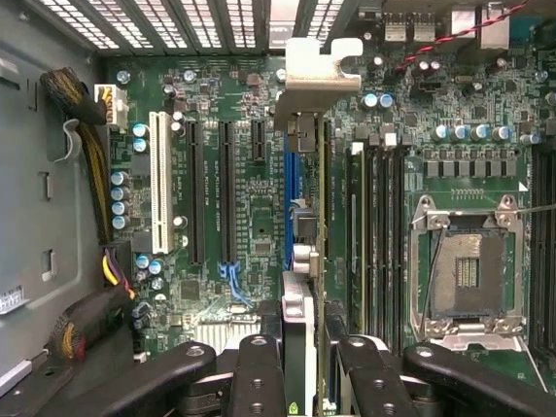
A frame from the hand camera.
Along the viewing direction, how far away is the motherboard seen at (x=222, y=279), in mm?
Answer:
247 millimetres
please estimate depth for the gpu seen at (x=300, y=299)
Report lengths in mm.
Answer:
142 millimetres
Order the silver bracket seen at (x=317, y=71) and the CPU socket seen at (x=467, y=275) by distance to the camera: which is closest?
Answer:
the silver bracket
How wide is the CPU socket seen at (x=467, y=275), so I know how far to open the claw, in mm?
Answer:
77 millimetres
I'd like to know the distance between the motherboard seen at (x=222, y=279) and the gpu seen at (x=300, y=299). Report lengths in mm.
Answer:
115 millimetres
